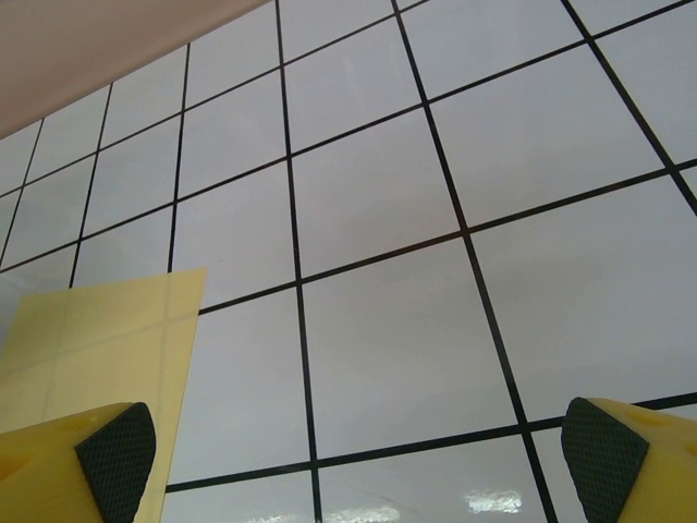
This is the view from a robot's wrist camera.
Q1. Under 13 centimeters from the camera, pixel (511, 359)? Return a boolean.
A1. false

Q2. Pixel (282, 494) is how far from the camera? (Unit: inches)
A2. 8.2 inches

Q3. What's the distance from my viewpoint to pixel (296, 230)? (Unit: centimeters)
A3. 27.4 centimeters

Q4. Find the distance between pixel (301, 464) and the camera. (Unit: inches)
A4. 8.3 inches

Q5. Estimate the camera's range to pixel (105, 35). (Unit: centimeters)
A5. 44.4 centimeters

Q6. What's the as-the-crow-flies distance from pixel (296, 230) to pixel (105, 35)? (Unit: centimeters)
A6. 35.4 centimeters

